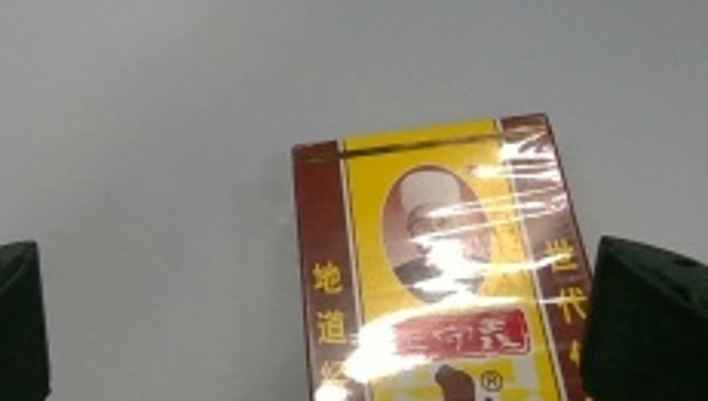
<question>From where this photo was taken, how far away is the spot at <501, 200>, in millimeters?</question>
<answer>~148 millimeters</answer>
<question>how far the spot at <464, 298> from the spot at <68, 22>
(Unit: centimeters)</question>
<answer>~15.9 centimeters</answer>
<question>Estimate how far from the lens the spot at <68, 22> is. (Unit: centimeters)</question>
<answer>~21.2 centimeters</answer>
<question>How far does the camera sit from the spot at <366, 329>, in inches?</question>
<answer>~5.3 inches</answer>
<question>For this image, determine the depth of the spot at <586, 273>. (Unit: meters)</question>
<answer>~0.140 meters</answer>
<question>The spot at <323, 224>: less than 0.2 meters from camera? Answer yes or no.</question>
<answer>yes</answer>
